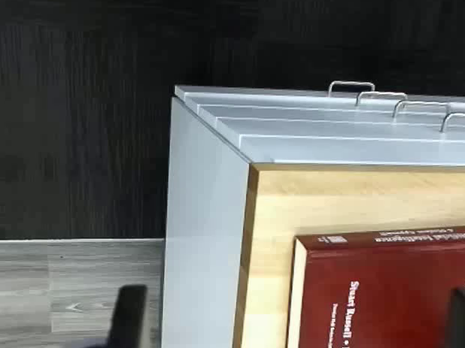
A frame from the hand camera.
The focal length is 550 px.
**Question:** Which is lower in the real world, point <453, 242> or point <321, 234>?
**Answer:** point <321, 234>

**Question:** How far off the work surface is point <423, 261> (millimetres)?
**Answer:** 39 mm

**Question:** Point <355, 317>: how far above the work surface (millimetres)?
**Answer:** 38 mm

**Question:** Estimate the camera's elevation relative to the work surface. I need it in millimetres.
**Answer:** 485 mm

